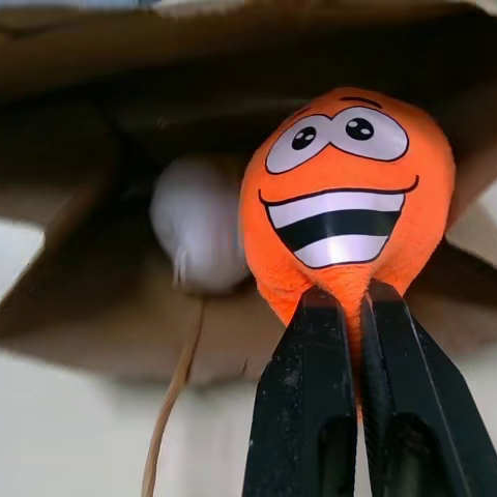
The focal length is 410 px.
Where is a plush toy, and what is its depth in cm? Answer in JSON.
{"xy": [348, 186], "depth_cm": 10.2}
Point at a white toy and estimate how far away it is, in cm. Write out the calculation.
Pixel: (194, 207)
Edge pixels: (190, 156), (204, 292)
Size in the image = sqrt((204 - 190)^2 + (292 - 156)^2) = 137 px
Physical size: about 5.6 cm
Depth = focal length * physical size / size in the image = 410 * 5.6 / 137 = 16.8 cm
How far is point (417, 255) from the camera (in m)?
0.110
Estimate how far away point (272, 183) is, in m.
0.112
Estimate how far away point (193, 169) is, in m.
0.164
